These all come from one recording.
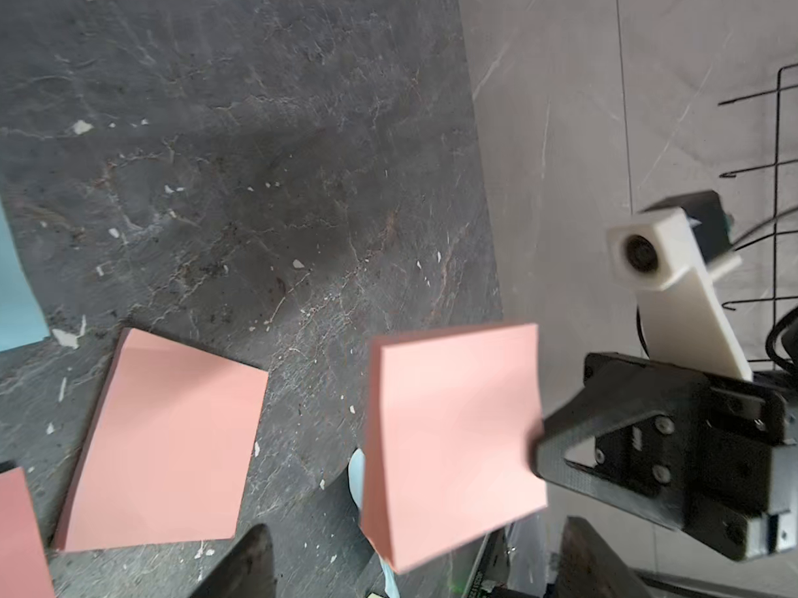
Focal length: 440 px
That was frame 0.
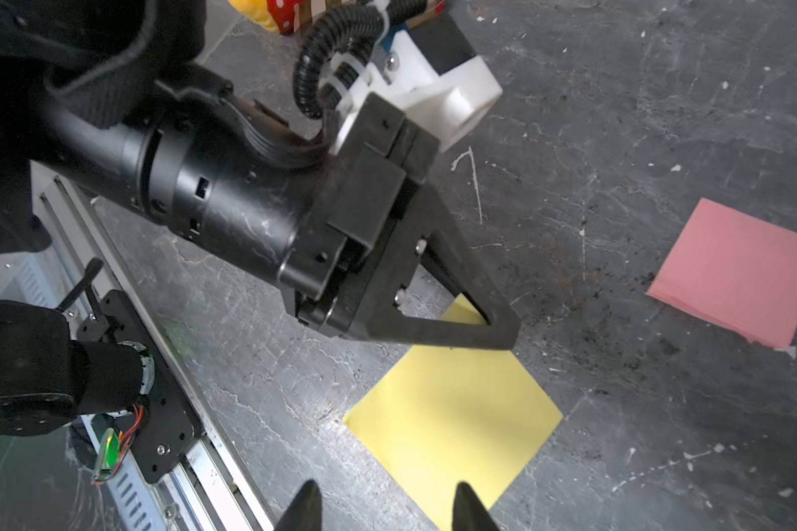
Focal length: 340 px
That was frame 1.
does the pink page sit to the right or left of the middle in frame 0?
left
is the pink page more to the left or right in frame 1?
right
